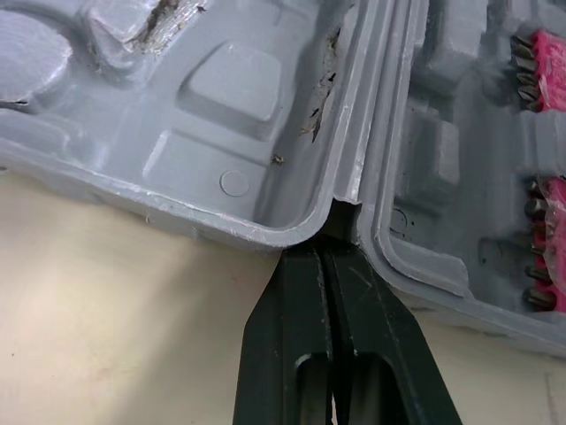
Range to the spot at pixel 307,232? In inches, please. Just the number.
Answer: 3
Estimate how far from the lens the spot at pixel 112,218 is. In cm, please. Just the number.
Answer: 9
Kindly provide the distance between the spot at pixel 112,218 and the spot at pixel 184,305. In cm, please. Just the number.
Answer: 3
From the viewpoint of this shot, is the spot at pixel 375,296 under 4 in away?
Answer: Yes
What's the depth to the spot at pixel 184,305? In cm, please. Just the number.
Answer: 9
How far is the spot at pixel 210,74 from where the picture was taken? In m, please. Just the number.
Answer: 0.10
